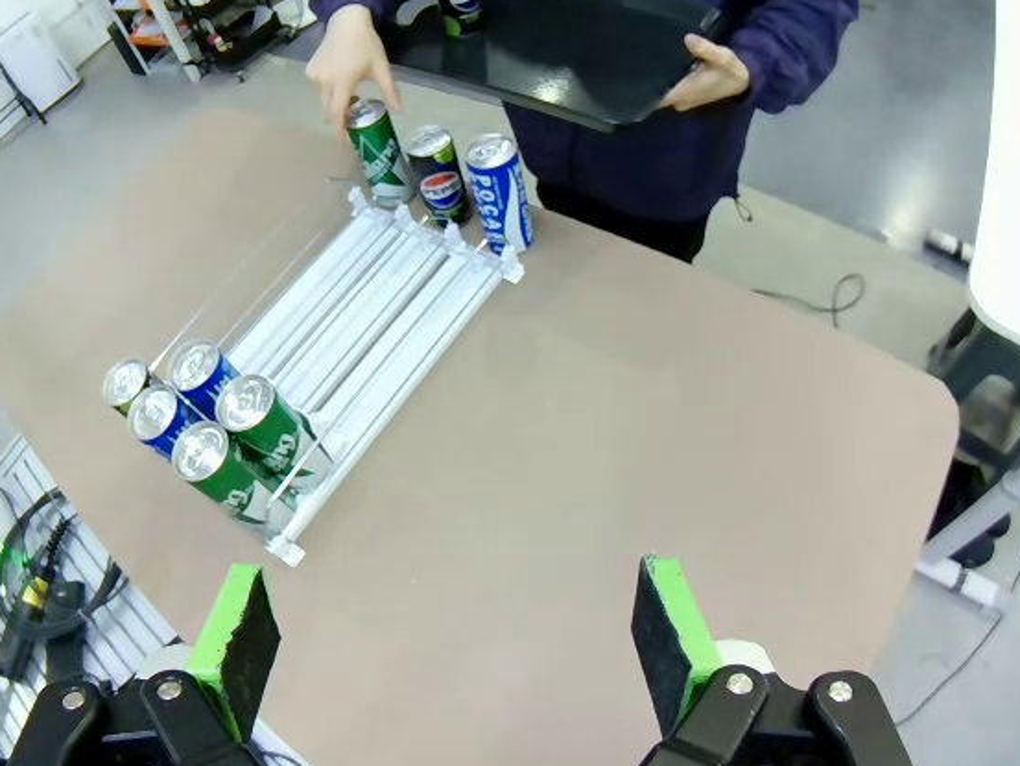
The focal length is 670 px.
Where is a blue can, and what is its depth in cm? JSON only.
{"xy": [200, 370], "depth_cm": 53.5}
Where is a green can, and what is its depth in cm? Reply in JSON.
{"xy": [273, 430], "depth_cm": 51.3}
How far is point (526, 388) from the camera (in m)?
0.627
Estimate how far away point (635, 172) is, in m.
0.801
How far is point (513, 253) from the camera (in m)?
0.690
